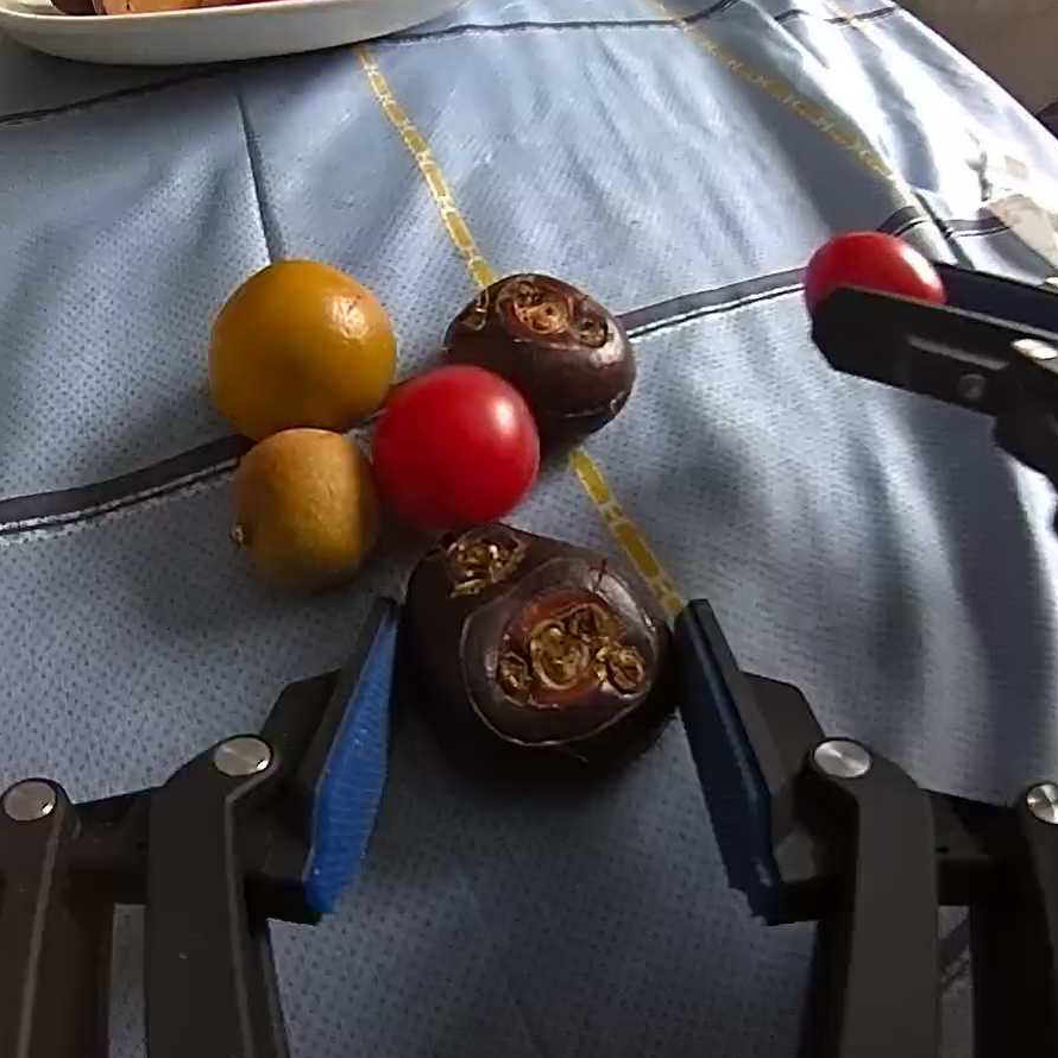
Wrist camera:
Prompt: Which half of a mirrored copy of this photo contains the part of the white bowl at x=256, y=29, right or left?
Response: right

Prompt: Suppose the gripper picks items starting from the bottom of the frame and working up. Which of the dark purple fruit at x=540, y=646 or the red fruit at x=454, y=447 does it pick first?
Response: the dark purple fruit

